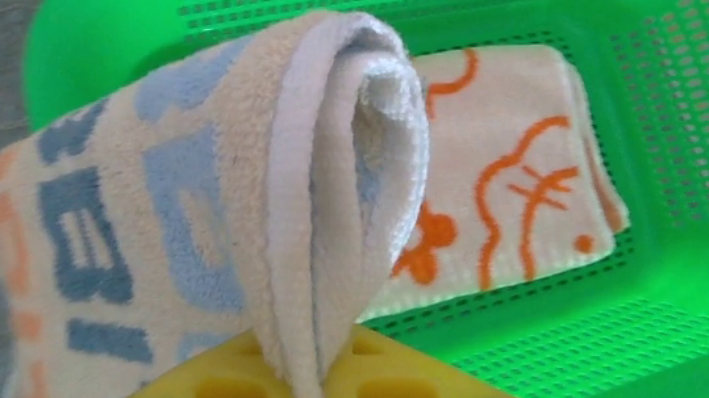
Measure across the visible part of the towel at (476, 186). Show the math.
Actual size ≈ 13.6 cm
Opposite edges: (444, 52), (500, 285)
Size in the image = sqrt((500 - 444)^2 + (285 - 52)^2) = 240 px
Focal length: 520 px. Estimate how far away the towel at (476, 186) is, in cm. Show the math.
Distance = focal length * actual size / size in the image = 520 * 13.6 / 240 = 29.5 cm
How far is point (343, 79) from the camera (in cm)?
7.8
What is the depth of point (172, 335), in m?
0.12
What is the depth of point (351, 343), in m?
0.08
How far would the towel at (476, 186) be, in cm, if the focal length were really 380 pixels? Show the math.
Distance = focal length * actual size / size in the image = 380 * 13.6 / 240 = 21.5 cm
